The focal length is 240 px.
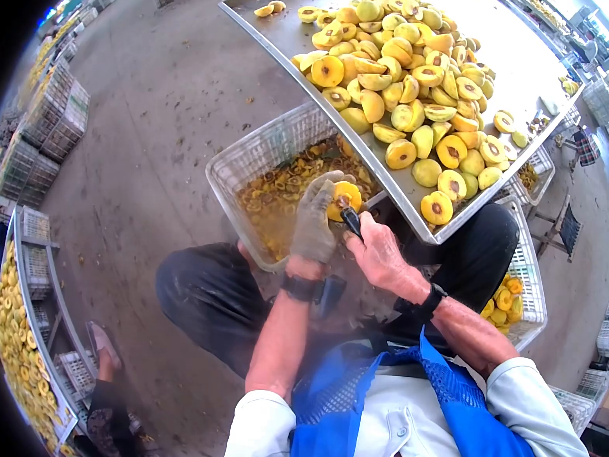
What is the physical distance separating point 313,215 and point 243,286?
198mm

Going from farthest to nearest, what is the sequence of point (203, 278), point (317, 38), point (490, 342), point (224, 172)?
1. point (224, 172)
2. point (317, 38)
3. point (203, 278)
4. point (490, 342)

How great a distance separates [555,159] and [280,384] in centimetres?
191.1

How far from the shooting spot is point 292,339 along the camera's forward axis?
34.5 centimetres

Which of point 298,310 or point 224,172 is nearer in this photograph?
point 298,310

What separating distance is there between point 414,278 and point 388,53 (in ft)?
1.592

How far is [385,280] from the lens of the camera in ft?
1.091

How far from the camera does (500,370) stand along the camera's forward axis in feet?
0.664

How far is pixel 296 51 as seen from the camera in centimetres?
53.6

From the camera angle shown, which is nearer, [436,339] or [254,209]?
[436,339]

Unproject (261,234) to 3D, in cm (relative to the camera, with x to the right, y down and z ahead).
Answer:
(-13.5, 1.7, 74.9)

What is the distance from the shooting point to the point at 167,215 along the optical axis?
86.3 centimetres

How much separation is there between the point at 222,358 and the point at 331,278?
23.8cm

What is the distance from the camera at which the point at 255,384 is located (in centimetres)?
30.7

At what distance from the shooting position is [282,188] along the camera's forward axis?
83.7 cm

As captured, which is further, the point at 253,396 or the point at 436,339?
the point at 436,339

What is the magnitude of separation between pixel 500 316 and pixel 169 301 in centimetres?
100.5

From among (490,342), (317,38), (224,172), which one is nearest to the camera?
(490,342)

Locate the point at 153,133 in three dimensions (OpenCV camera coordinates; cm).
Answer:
(-78.6, -47.8, 96.9)

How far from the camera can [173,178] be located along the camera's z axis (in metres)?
0.904

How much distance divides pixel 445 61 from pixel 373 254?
1.567ft

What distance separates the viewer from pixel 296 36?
55.5 cm

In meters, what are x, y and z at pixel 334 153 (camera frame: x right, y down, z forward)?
(0.107, -0.284, 0.874)
